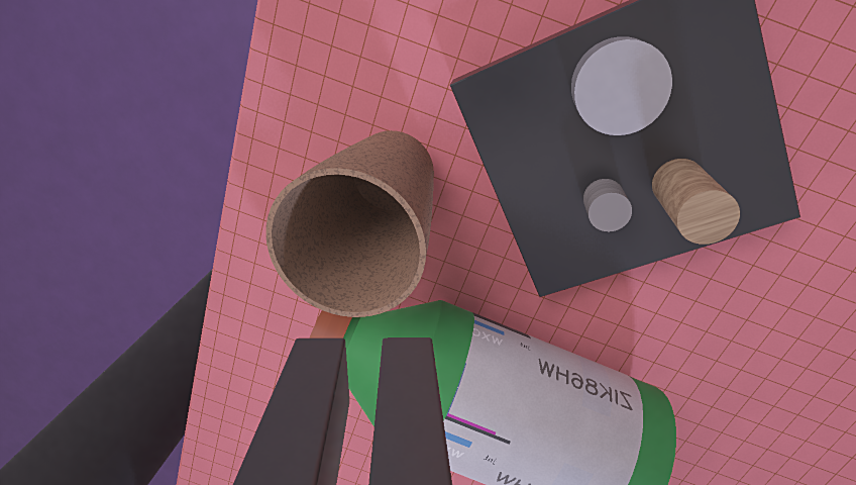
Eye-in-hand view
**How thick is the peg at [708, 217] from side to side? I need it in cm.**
1.9cm

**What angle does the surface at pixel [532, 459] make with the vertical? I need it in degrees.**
76°

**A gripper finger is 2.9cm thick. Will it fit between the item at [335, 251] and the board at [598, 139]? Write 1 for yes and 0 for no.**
0

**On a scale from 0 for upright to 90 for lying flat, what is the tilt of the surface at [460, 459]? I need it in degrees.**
79°

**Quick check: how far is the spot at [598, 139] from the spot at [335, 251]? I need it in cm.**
10.9cm

